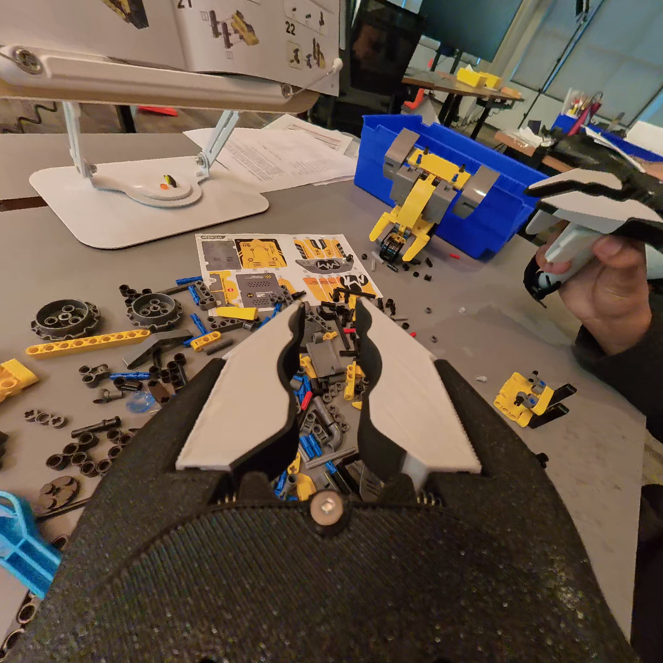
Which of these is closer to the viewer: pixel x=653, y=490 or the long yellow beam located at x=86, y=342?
long yellow beam located at x=86, y=342
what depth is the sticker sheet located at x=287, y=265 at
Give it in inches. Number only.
12.8
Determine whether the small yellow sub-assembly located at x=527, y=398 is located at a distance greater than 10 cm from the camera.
yes
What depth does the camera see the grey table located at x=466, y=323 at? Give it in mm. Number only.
341
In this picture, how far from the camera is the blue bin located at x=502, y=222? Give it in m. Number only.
0.393
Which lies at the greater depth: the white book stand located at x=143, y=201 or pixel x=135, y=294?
white book stand located at x=143, y=201
